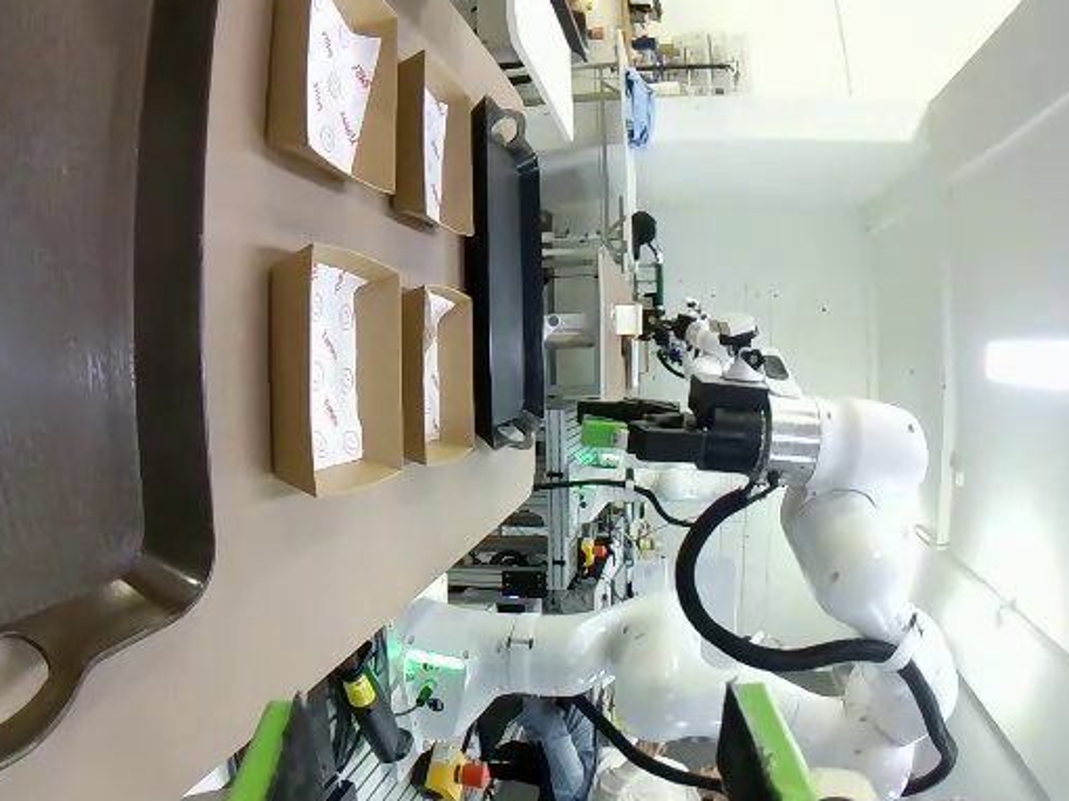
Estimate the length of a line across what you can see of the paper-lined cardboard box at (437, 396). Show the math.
True size ~ 15.5 cm
Endpoints: (435, 287), (439, 462)
Apparent size = sqrt((439 - 435)**2 + (462 - 287)**2) = 175 px
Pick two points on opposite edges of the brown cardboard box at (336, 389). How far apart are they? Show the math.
True size ~ 15.8 cm
Endpoints: (334, 247), (338, 492)
Apparent size = sqrt((338 - 334)**2 + (492 - 247)**2) = 245 px
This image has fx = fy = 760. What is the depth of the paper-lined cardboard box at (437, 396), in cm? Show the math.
Distance from the camera = focal length * true size / apparent size = 760 * 15.5 / 175 = 67.3 cm
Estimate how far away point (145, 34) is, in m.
0.28
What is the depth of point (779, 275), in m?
4.67
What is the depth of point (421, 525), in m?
0.66
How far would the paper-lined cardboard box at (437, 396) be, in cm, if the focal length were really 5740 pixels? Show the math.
Distance from the camera = focal length * true size / apparent size = 5740 * 15.5 / 175 = 508.4 cm
